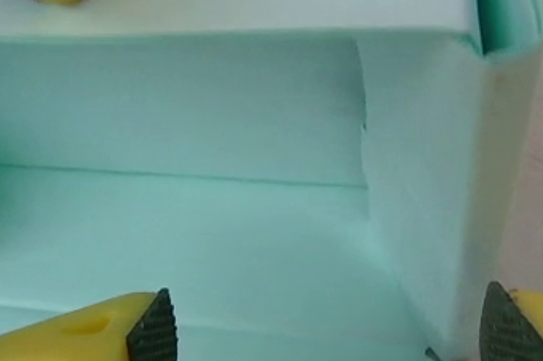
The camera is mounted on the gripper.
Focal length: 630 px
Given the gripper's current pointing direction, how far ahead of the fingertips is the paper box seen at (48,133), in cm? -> 6.7
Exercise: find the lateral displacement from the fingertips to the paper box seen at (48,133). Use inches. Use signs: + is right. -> -2.7
